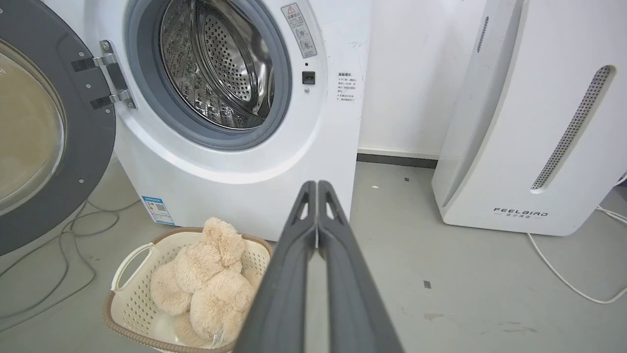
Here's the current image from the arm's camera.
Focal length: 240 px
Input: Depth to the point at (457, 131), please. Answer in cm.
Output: ~68.4 cm
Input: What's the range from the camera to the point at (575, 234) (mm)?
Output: ~701 mm
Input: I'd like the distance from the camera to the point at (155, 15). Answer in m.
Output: ~0.444 m
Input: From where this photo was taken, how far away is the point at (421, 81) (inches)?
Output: ~32.4 in
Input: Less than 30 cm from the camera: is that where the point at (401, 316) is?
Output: No
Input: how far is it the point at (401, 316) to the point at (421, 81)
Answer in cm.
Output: ~72.3 cm
